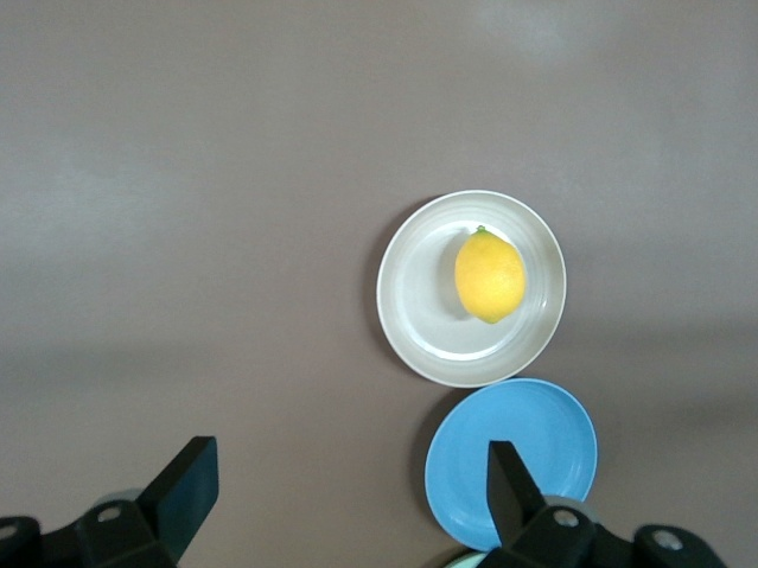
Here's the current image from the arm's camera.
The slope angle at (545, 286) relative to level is 28 degrees.
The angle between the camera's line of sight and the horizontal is 78 degrees.
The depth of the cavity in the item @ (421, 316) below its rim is 16 mm.
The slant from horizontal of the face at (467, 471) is 4 degrees.
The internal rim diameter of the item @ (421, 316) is 188 mm.
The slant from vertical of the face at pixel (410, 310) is 82 degrees.
